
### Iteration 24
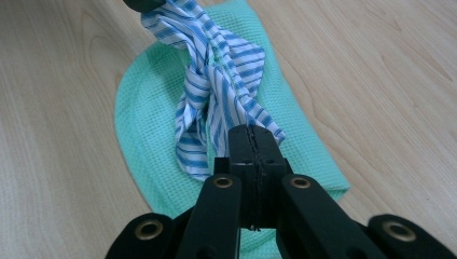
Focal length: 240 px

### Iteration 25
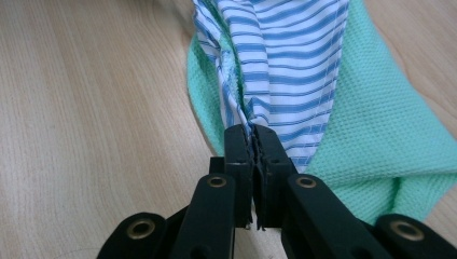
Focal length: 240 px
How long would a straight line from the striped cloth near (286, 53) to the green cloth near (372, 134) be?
6.6 cm

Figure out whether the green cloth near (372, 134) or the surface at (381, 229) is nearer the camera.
The surface at (381, 229)

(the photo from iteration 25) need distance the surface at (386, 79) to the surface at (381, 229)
11.3 cm

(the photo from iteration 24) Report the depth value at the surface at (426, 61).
23.8 cm

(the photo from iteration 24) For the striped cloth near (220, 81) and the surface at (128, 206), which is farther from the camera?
The surface at (128, 206)

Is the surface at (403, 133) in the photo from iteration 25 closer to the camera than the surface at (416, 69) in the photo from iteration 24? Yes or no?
Yes

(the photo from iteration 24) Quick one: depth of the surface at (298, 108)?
17.0 cm

